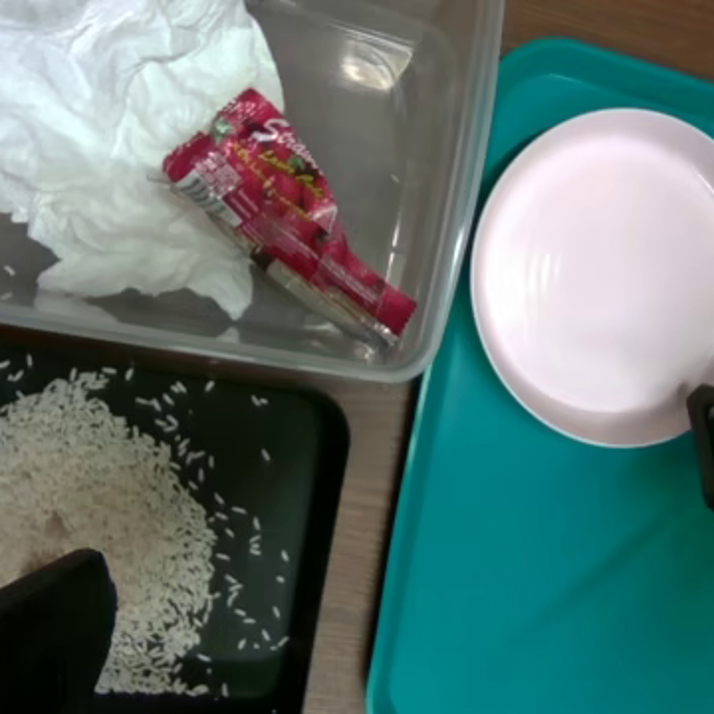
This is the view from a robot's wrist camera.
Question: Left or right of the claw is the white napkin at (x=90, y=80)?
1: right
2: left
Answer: 2

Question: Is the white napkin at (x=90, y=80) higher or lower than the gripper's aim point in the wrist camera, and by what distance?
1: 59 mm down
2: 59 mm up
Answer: 2

